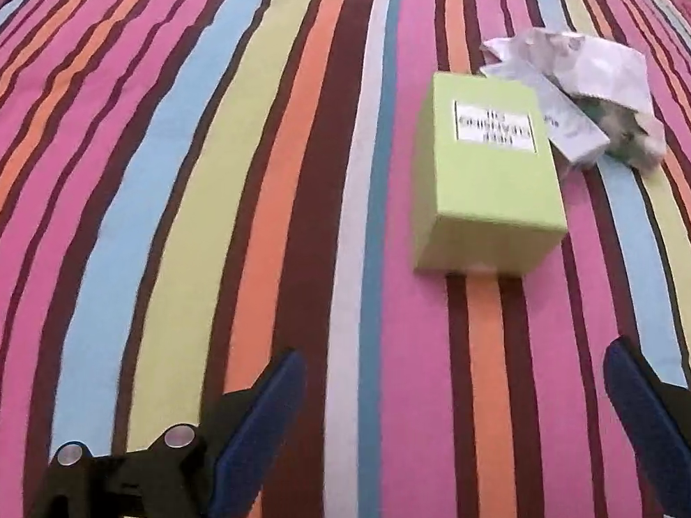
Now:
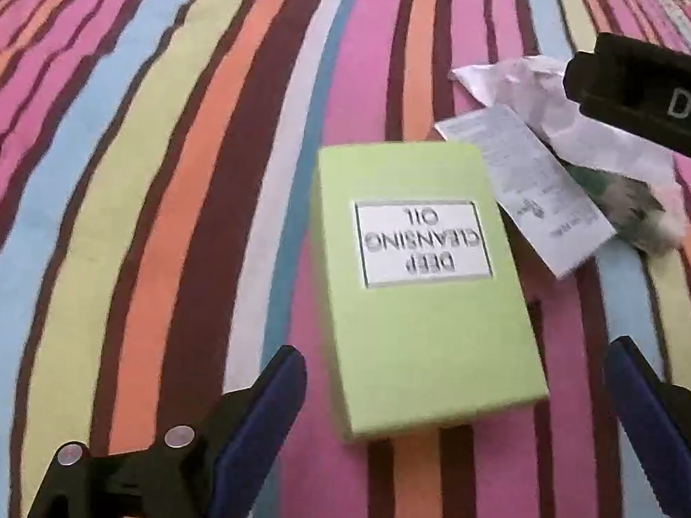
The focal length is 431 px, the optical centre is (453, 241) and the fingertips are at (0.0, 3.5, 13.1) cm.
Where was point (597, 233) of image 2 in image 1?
[596, 139]
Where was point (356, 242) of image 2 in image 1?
[453, 120]
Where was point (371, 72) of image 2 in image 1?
[423, 42]
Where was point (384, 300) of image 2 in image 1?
[468, 150]
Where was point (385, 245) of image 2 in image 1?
[471, 125]
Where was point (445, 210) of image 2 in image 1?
[509, 115]
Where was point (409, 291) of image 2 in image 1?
[484, 148]
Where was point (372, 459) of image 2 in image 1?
[450, 293]
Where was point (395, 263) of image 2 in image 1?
[476, 134]
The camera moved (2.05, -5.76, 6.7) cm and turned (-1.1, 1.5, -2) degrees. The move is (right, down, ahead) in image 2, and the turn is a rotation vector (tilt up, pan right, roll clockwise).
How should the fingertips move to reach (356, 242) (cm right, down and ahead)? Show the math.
In image 1: (453, 120)
Lens distortion: small
With the camera's turn undone = (453, 120) rotated by (1.1, -1.5, 2) degrees = (446, 111)
Disparity in y = 111 - 242 = -131 px
Pixels from centre = 111 - 241 = -130 px
Depth = (focal length * move down - pixels from centre * move ahead) / disparity = (431 * (-5.76) - (-130) * 6.7) / (-131) = (-2482.56 - (-871)) / (-131) = -1611.56 / (-131) = 12.3 cm
Right of the camera = (x - centre x) * depth / focal length = (356 - 453) * 12.3 / 431 = -2.8 cm
Down from the camera = (y - centre y) * depth / focal length = (242 - 241) * 12.3 / 431 = 0.0 cm
From the fingertips = (right, down, depth) - fingertips = (-2.8, 0.0, 12.3) - (0.0, 3.5, 13.1) = (-2.8, -3.5, -0.8) cm
Would closing now pinch that exact spot? no
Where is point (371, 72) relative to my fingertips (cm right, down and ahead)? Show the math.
In image 1: (423, 42)
Lens distortion: too large to triangulate
Estimated depth: about 21.9 cm
Right of the camera: about -4.5 cm
Down from the camera: about -9.2 cm
From the fingertips = (right, down, depth) - fingertips = (-4.5, -9.2, 21.9) - (0.0, 3.5, 13.1) = (-4.5, -12.7, 8.8) cm
Would closing now pinch that exact spot? no
